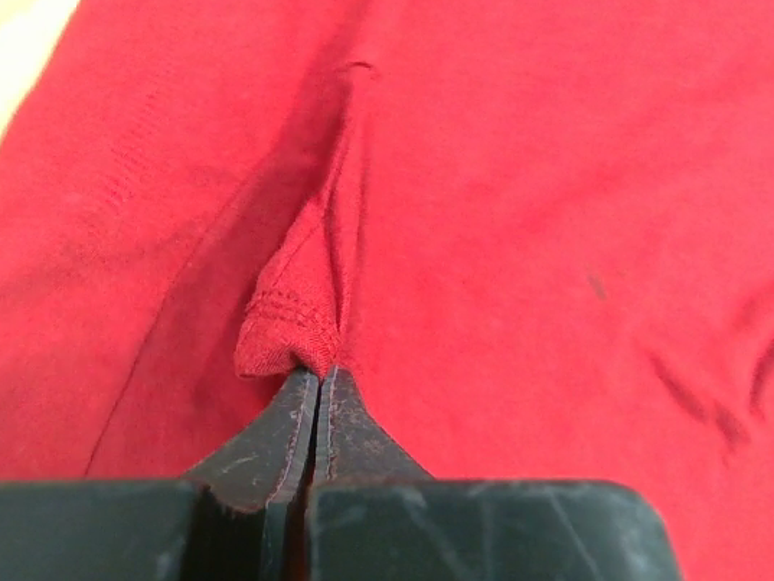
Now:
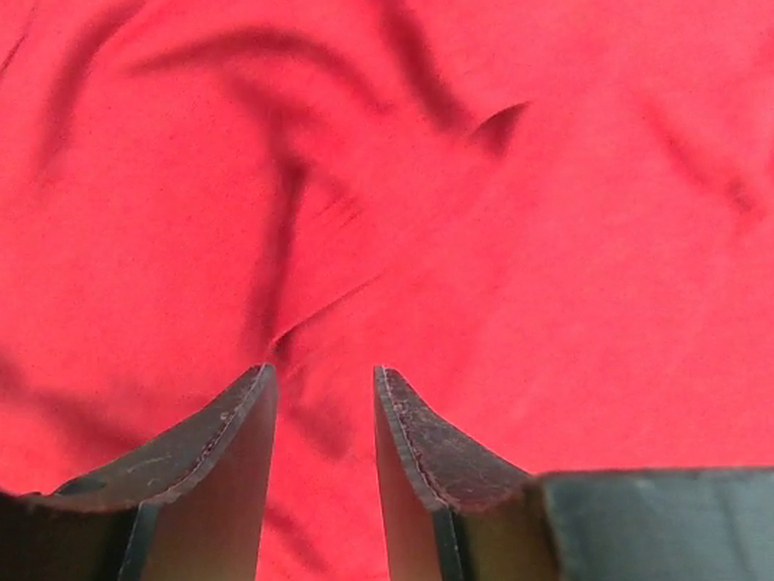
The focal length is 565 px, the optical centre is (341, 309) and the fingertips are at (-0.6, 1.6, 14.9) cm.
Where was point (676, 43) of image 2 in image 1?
[672, 315]
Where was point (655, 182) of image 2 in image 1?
[660, 416]
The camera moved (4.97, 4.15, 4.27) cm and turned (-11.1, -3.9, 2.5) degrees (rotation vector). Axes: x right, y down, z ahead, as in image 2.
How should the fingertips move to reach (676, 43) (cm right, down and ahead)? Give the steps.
Same point in image 1: (672, 315)
Lens distortion: small
Without the rotation = (672, 315) rotated by (11.1, 3.9, -2.5) degrees = (731, 186)
Parallax in y = 186 − 43 = 143 px
Pixels from centre = 186 − 309 = -123 px
Depth = (focal length × move down − pixels from centre × move ahead) ÷ parallax = (565 × 4.15 − (-123) × 4.27) ÷ 143 = (2344.75 − (-525.21)) ÷ 143 = 2869.96 ÷ 143 = 20.1 cm
Right of the camera ≈ 12.2 cm
Down from the camera ≈ -9.5 cm
Offset = (right, down, depth) − fingertips = (12.2, -9.5, 20.1) − (-0.6, 1.6, 14.9) = (12.8, -11.1, 5.2) cm
Would the fingertips close on that exact spot? no
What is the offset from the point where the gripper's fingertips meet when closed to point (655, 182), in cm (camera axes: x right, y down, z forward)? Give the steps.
Same point in image 1: (660, 416)
Lens distortion: small
Without the rotation = (660, 416) rotated by (11.1, 3.9, -2.5) degrees = (709, 292)
Parallax in y = 292 − 182 = 110 px
Pixels from centre = 292 − 309 = -17 px
Depth = (focal length × move down − pixels from centre × move ahead) ÷ parallax = (565 × 4.15 − (-17) × 4.27) ÷ 110 = (2344.75 − (-72.59)) ÷ 110 = 2417.34 ÷ 110 = 22.0 cm
Right of the camera ≈ 12.5 cm
Down from the camera ≈ -5.0 cm
Offset = (right, down, depth) − fingertips = (12.5, -5.0, 22.0) − (-0.6, 1.6, 14.9) = (13.1, -6.6, 7.1) cm
Would the fingertips close on that exact spot? no
